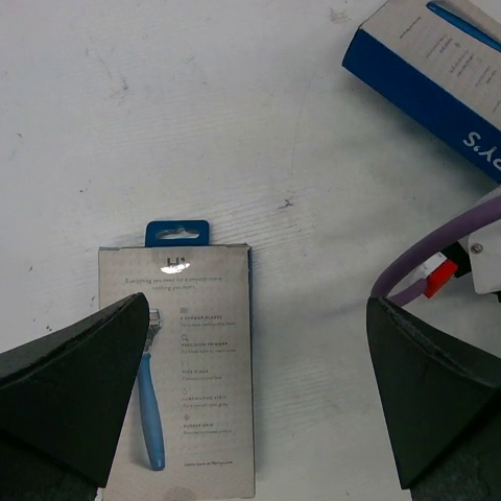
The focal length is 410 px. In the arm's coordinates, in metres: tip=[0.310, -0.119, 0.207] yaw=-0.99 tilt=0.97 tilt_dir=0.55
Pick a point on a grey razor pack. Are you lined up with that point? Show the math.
Grey razor pack: pixel (196, 365)
Going straight down, the gripper lands at: (256, 295)
Offset right in the picture ≈ -0.043 m
Offset up in the picture ≈ -0.052 m
Picture right, in the arm's axes = (cos(yaw), sin(yaw)) = (cos(-0.99), sin(-0.99)) = (0.549, -0.836)
Picture up, in the arm's axes = (-sin(yaw), cos(yaw)) = (0.836, 0.549)
Move = offset right × picture right + offset up × picture up = -0.043 × (0.549, -0.836) + (-0.052) × (0.836, 0.549) = (-0.067, 0.007) m
New position = tip + move = (0.310, -0.119) + (-0.067, 0.007) = (0.243, -0.112) m
Length of the move = √((-0.067)² + 0.007²) = 0.067 m
Lined up (within 0.02 m)? 0.067 ≥ 0.02, so no
